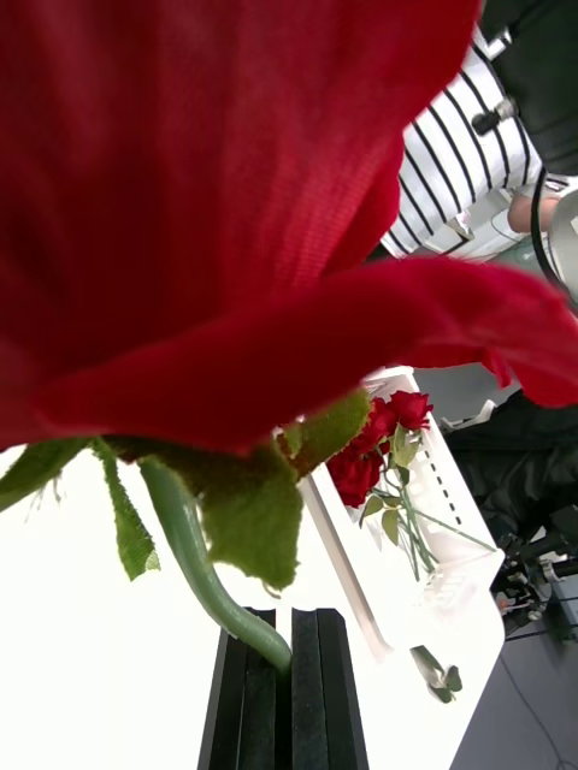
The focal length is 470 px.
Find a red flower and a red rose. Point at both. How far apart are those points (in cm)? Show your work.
Red flower: pixel (382, 421), depth: about 68.1 cm
Red rose: pixel (410, 410), depth: about 74.3 cm
Offset across the image: about 5.7 cm
Depth offset = 74.3 - 68.1 = 6.2 cm
Total distance = sqrt(offset across the image^2 + depth offset^2) = sqrt(5.7^2 + 6.2^2) = 8.4 cm
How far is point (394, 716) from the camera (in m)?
0.609
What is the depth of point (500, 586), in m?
1.027
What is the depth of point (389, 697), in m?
0.618
